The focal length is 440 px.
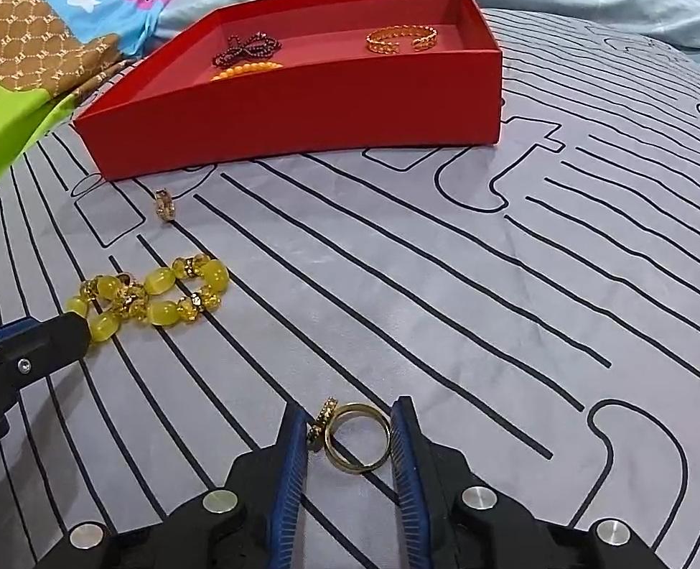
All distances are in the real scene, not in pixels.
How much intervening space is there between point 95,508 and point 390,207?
165mm

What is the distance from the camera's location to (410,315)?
0.496 feet

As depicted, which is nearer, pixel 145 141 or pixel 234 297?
pixel 234 297

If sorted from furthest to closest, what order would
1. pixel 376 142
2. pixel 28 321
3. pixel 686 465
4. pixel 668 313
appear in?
pixel 376 142
pixel 28 321
pixel 668 313
pixel 686 465

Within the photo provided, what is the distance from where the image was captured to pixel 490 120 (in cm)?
19.9

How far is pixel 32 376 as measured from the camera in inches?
4.83

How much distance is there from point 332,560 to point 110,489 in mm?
78

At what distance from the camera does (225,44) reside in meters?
0.40

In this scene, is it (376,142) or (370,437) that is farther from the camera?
(376,142)

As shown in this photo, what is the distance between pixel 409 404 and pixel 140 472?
0.09m

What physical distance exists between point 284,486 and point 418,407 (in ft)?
0.18

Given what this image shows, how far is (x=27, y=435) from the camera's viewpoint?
0.14m

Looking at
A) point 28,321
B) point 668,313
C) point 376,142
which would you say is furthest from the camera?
point 376,142

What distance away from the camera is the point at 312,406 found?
0.440ft

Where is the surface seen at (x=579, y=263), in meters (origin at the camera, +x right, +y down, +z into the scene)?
(0.087, -0.009, 0.153)

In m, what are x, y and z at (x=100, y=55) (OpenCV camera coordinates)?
(-0.324, -0.304, 0.460)

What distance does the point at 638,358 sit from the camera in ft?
0.40

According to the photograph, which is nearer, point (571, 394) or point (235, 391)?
point (571, 394)

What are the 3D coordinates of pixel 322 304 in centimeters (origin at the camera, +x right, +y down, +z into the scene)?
(-1.0, 0.7, 16.1)

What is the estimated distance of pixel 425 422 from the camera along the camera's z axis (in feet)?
0.41

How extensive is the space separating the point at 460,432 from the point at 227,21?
0.43 meters

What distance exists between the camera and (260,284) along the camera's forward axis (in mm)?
173

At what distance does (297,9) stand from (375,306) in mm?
351
